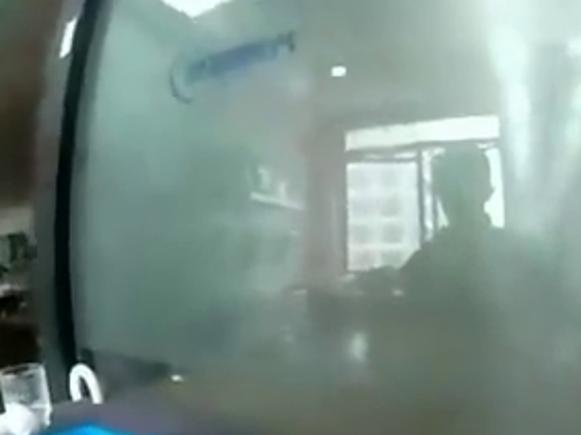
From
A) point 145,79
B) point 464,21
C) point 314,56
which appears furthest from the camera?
point 145,79

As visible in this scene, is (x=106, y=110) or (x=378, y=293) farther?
(x=106, y=110)

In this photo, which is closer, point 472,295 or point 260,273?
point 472,295

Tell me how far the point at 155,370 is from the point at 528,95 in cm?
66.7

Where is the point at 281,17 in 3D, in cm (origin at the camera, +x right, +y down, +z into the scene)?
(-2.3, -28.8, 58.5)

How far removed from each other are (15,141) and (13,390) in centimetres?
98.3

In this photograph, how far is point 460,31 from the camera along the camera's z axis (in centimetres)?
45.7

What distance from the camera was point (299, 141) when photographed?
55.2cm

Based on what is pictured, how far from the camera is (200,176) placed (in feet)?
2.078

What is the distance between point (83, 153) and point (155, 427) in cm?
54.0

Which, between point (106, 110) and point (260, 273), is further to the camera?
point (106, 110)

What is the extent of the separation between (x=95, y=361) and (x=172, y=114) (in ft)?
1.573

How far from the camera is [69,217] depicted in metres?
0.796

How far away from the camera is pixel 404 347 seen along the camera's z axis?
466mm

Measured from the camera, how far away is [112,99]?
2.524 ft

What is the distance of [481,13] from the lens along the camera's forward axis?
1.461ft

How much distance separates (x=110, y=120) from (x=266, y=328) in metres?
0.500

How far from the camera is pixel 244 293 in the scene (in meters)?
0.582

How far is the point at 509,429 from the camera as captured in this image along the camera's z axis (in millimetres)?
396

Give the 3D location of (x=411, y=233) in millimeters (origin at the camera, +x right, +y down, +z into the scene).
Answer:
(133, 17, 472)

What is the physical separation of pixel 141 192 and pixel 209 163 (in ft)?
0.506

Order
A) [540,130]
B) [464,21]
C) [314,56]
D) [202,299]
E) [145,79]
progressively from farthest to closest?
[145,79] → [202,299] → [314,56] → [464,21] → [540,130]

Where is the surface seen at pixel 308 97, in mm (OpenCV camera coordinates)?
(19, -154, 550)
